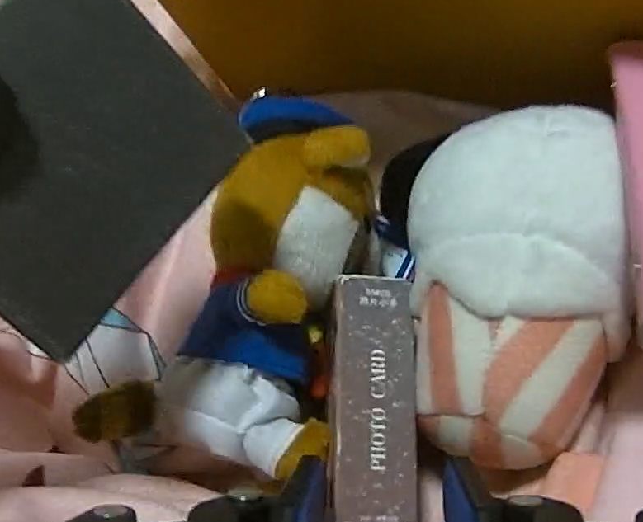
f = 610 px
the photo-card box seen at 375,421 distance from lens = 151 mm.
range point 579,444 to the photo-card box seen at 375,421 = 63 mm.
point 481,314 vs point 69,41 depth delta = 36 mm.
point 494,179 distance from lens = 165 mm.
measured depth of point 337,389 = 158 mm.
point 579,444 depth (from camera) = 162 mm.
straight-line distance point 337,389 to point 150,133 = 79 mm.
